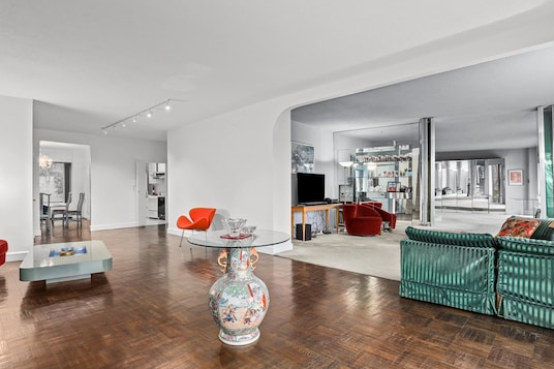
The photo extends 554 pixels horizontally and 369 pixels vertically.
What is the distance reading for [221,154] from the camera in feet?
23.3

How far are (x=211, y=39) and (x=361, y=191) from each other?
298 inches

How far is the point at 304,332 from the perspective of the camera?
2.85 meters

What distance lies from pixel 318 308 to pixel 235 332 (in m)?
1.11

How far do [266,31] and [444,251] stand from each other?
2842 mm

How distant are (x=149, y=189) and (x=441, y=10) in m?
11.2

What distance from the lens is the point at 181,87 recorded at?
513 cm

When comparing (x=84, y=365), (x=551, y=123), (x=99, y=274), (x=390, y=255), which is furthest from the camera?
(x=551, y=123)

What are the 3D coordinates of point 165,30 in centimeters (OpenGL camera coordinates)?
(-109, 151, -324)

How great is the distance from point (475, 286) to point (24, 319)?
4281 millimetres

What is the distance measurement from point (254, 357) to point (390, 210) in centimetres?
830

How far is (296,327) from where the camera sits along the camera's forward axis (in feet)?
9.67

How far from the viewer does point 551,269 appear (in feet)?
9.45

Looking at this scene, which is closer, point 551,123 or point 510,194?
point 551,123

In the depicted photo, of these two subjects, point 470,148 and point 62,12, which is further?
point 470,148

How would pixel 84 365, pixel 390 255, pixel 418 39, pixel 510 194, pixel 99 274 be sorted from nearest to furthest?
pixel 84 365 < pixel 418 39 < pixel 99 274 < pixel 390 255 < pixel 510 194

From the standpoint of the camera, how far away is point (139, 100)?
5870 millimetres

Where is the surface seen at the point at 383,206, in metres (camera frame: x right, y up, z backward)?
(3.17, -0.65, -10.06)

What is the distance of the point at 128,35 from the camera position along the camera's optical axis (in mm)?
3332

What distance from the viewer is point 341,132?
10.5 m

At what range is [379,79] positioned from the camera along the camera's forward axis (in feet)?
14.7

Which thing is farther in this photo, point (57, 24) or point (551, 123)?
point (551, 123)

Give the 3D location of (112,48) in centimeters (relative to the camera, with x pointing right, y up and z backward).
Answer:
(-182, 151, -362)
